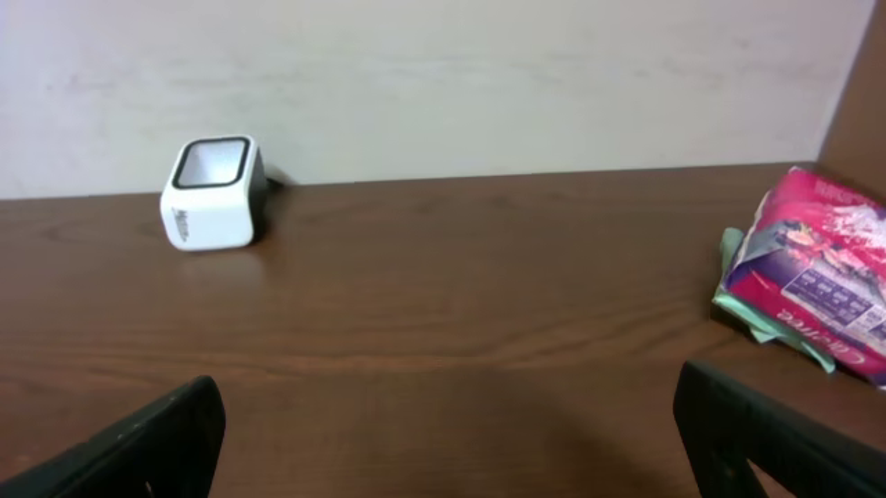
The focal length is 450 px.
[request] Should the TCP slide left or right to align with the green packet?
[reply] Right
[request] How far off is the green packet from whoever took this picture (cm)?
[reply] Approximately 31.8 cm
